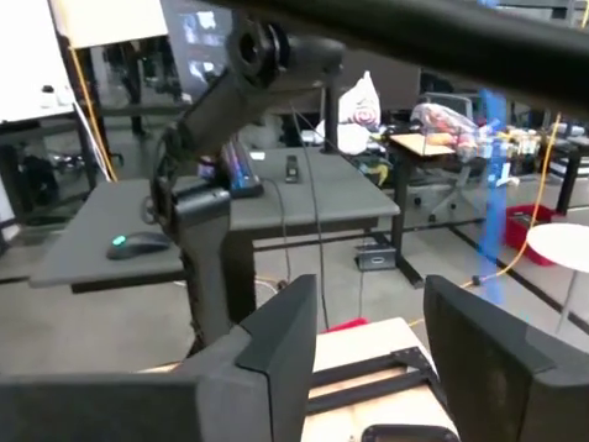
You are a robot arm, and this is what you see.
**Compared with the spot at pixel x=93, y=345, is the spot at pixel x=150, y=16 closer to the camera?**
nope

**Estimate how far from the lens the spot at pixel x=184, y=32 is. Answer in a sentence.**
The range from the camera to the spot at pixel x=184, y=32 is 3.6 ft.

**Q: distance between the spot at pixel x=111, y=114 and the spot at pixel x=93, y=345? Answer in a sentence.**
The spot at pixel x=111, y=114 and the spot at pixel x=93, y=345 sit about 5.9 ft from each other.

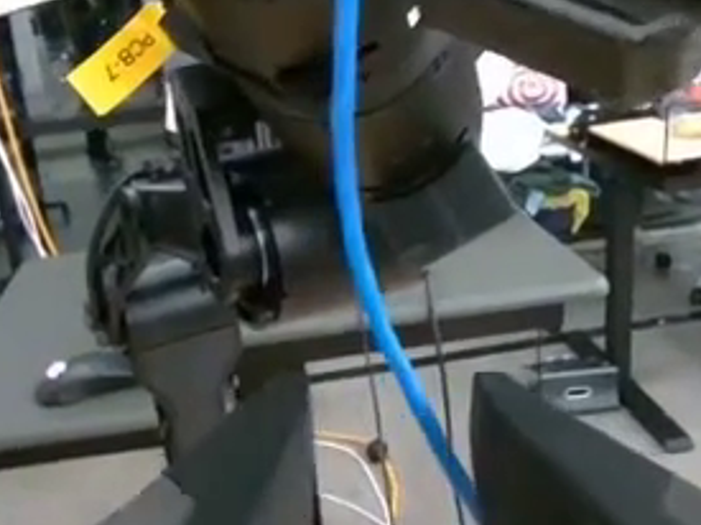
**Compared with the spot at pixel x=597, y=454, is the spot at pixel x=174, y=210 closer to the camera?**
nope

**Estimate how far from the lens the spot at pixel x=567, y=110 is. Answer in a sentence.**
The range from the camera to the spot at pixel x=567, y=110 is 9.7 ft.

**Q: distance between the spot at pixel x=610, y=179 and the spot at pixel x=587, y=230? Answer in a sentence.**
The spot at pixel x=610, y=179 and the spot at pixel x=587, y=230 sit about 2.1 ft from each other.

